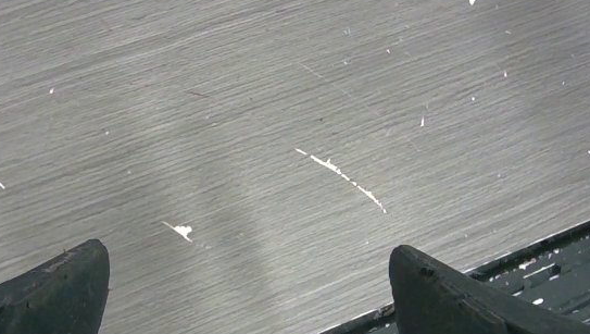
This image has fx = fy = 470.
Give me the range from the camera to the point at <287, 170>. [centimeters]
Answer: ~33.0cm.
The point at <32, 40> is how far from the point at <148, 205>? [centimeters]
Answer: ~13.3cm.
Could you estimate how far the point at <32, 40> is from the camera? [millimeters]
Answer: ~302mm.
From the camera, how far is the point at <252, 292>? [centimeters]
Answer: ~31.5cm.
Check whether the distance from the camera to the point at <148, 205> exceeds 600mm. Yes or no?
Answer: No.
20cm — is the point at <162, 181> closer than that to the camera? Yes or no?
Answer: No.
